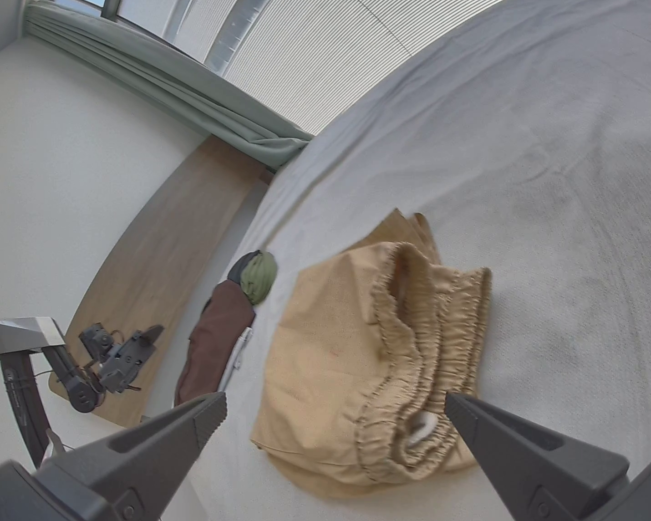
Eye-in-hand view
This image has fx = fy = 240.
How far off is pixel 351,274 from whoever took this picture? I need it in centimetres. Leave out the unit.

22.9

Pick the farther one: pixel 361,149 or pixel 477,169.

pixel 361,149

How much distance separates the camera from pixel 505,194? I need it in centimetres. Leave out the unit.

17.3

What's the length of the vector from pixel 458,319 to pixel 205,383? I need it in centimetres. Leave out the unit.

51.5

How far off is pixel 477,169 from pixel 200,345? I need it in centimetres. Leave out the unit.

62.8

